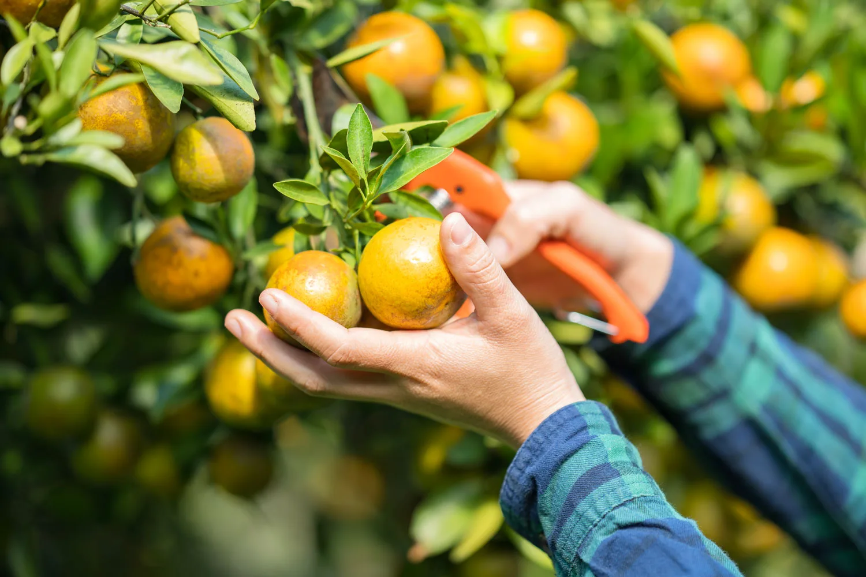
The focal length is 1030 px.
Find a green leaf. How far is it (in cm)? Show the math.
Position in the image: (171, 60)
Opposite edges: (100, 41), (223, 76)
Apparent span = sqrt((223 - 100)**2 + (76 - 41)**2) = 128 px
Physical span ~ 5.5 cm
Depth = focal length * physical span / apparent span = 1030 * 5.5 / 128 = 44.3 cm
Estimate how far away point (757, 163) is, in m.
0.839
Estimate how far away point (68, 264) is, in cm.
69.2
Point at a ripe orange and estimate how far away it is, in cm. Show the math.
Position in the image: (408, 276)
Opposite edges: (392, 223), (424, 328)
Apparent span = sqrt((424 - 392)**2 + (328 - 223)**2) = 110 px
Physical span ~ 5.2 cm
Depth = focal length * physical span / apparent span = 1030 * 5.2 / 110 = 48.7 cm
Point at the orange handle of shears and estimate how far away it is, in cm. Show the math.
Position in the image: (557, 254)
Opposite edges: (438, 164), (648, 331)
Apparent span = sqrt((648 - 438)**2 + (331 - 164)**2) = 268 px
Physical span ~ 16.5 cm
Depth = focal length * physical span / apparent span = 1030 * 16.5 / 268 = 63.4 cm
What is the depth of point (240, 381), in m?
0.606
